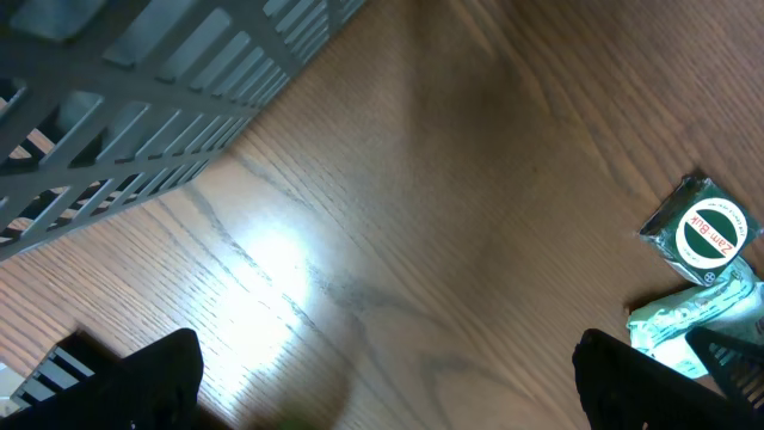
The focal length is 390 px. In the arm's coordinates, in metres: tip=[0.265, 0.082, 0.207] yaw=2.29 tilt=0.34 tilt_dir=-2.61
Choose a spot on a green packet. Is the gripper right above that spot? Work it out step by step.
Green packet: at (698, 228)
Going straight down, the gripper lands at: (365, 225)
Gap right in the image: about 0.257 m
Gap up in the image: about 0.002 m
Image right, in the arm's axes = (cos(yaw), sin(yaw)) = (cos(2.29), sin(2.29)) = (-0.659, 0.752)
Image up, in the arm's axes = (-sin(yaw), cos(yaw)) = (-0.752, -0.659)
Move = gap right * image right + gap up * image up = 0.257 * (-0.659, 0.752) + 0.002 * (-0.752, -0.659) = (-0.171, 0.192) m
New position = tip + move = (0.265, 0.082) + (-0.171, 0.192) = (0.094, 0.274) m
Distance to move = sqrt((-0.171)^2 + 0.192^2) = 0.257 m
Lined up (within 0.02 m)? 0.257 >= 0.02, so no
